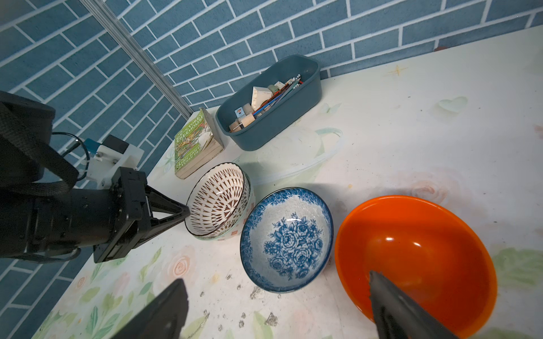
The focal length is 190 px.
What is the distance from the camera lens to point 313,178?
32.3 centimetres

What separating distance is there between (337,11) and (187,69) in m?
0.472

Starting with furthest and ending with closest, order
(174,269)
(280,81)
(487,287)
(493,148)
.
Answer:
(280,81)
(174,269)
(493,148)
(487,287)

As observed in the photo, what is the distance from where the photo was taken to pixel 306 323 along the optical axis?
21.6 cm

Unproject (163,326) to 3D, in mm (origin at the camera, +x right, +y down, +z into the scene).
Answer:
(-43, 55, 75)

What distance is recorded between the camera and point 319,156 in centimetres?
34.4

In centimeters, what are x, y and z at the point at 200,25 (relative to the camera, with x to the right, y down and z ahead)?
(-19.3, -36.7, 49.8)

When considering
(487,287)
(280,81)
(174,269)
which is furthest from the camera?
(280,81)

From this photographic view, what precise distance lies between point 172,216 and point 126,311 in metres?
0.225

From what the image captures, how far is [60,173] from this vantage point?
16.3 cm

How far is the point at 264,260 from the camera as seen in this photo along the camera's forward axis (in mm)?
247

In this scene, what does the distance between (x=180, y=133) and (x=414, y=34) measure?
62.4 centimetres

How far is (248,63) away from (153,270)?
0.521 m

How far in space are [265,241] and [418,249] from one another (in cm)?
17.5

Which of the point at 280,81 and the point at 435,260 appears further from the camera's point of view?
the point at 280,81

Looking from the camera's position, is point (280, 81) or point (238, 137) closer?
point (238, 137)

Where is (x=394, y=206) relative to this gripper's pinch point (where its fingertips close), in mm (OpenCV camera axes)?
(122, -22, 100)

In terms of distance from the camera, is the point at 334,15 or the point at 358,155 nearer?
the point at 358,155

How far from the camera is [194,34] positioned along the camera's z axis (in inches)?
20.58

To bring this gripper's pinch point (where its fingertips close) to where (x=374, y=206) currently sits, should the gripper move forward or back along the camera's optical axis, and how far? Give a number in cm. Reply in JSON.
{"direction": "forward", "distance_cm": 10.3}

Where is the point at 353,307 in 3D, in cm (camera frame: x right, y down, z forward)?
(8.6, 13.3, 20.6)

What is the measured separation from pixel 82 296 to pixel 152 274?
19.6 centimetres

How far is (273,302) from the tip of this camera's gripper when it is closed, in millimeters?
178

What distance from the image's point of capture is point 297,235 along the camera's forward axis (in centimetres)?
26.5

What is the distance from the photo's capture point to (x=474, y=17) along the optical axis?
0.346 m

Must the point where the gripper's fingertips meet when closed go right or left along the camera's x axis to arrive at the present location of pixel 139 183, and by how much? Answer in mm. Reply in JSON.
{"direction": "left", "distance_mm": 145}

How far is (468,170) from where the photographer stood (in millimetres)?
235
